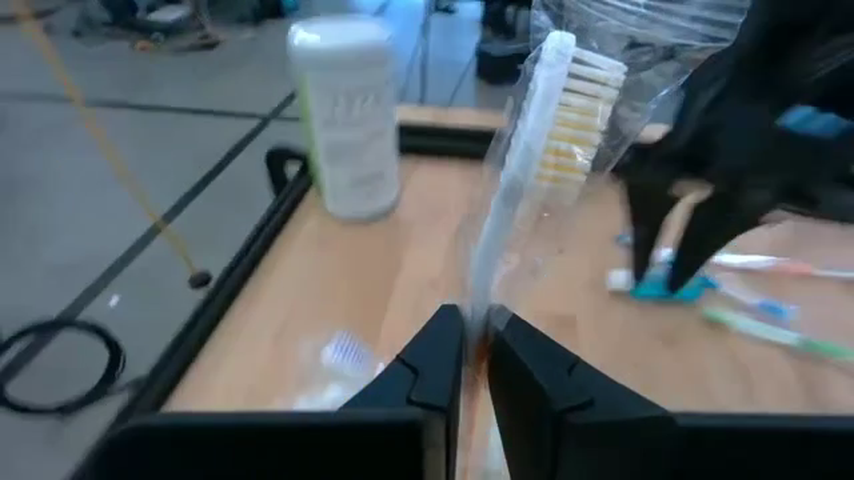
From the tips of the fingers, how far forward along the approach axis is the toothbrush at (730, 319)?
Approx. 28 centimetres
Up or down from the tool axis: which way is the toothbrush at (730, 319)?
Down
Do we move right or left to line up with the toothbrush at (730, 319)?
Right
